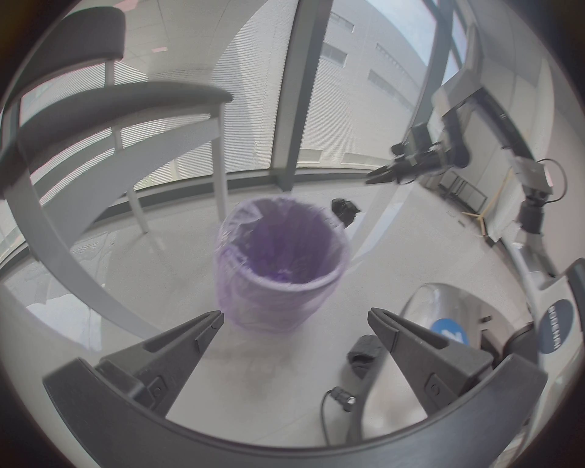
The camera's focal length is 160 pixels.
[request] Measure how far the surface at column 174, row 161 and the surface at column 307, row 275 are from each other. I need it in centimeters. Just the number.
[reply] 72.6
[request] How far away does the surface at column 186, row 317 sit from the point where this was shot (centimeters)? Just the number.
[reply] 29.9
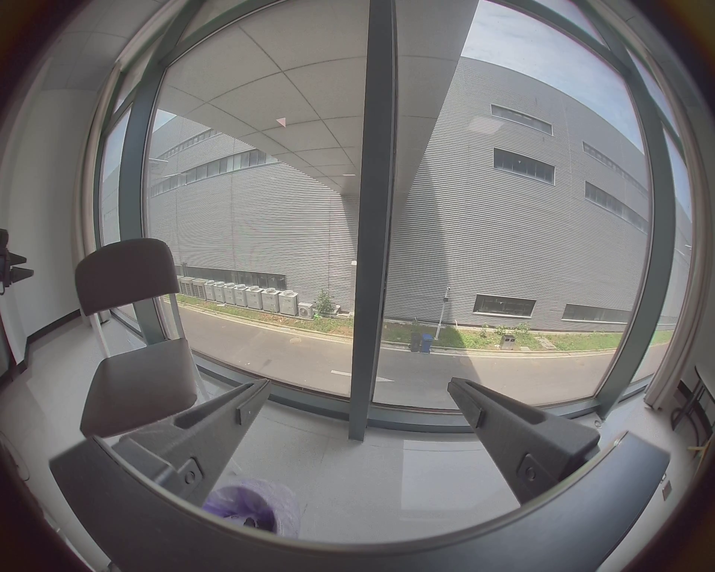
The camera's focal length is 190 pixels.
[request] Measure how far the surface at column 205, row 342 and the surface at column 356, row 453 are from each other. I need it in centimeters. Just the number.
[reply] 94.5
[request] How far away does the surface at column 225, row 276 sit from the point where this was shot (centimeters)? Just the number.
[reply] 70.4
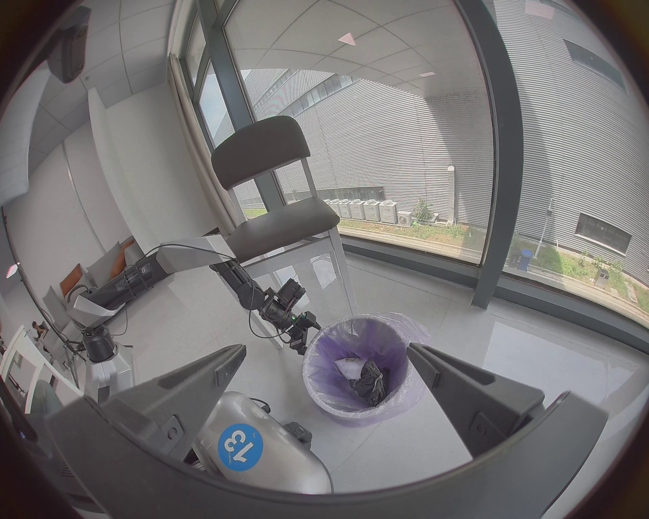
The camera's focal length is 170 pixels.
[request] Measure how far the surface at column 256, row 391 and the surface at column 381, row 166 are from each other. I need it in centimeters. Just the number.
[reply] 98.2
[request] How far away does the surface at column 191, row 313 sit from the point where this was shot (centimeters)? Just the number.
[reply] 101.5
